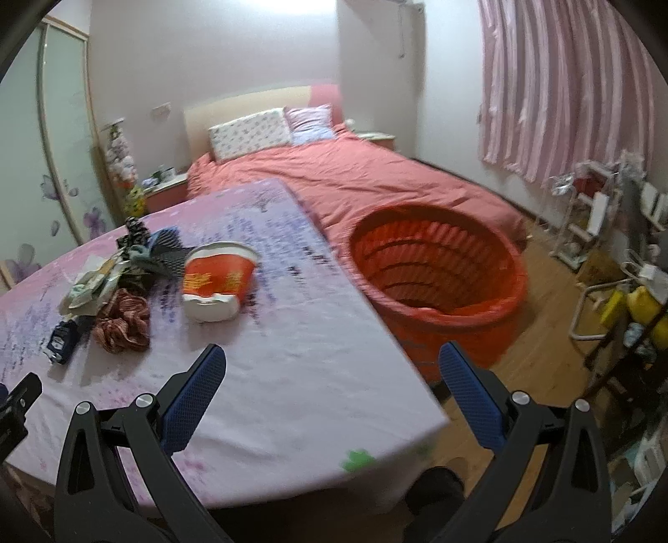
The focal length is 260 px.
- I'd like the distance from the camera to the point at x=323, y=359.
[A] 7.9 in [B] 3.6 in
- [A]
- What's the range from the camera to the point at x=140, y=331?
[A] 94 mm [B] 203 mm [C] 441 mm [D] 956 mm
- [B]
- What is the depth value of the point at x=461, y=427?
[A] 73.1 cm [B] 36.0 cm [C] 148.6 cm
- [A]
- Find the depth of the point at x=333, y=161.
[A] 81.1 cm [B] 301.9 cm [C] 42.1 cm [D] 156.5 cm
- [D]
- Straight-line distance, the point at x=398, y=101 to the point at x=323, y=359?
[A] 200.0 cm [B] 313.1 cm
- [B]
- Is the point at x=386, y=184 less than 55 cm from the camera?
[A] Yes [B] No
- [B]
